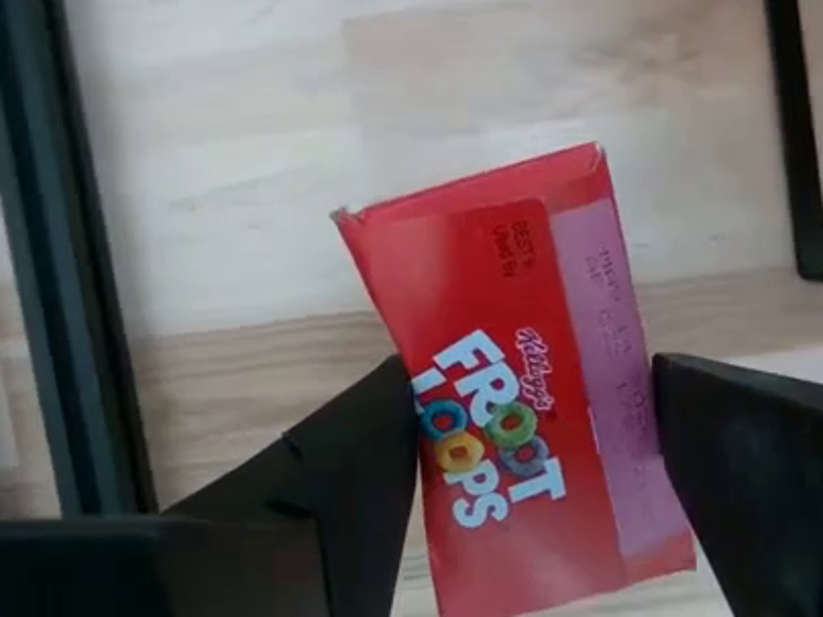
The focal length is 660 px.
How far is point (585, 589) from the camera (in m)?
0.100
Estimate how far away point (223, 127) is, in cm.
21.2
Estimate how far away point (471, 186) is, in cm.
9.6
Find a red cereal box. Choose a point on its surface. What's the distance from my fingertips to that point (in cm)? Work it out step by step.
Where the fingertips would meet: pixel (535, 387), depth ~ 11.0 cm
Red cereal box: pixel (489, 255), depth ~ 9.4 cm
Forward = object depth - fingertip depth = 9.4 - 11.0 = -1.6 cm
Right of the fingertips ~ -0.8 cm
Down from the fingertips ~ -2.1 cm
Straight-line distance = sqrt(forward**2 + right**2 + down**2) = sqrt((-1.6)**2 + (-0.8)**2 + (-2.1)**2) = 2.8 cm
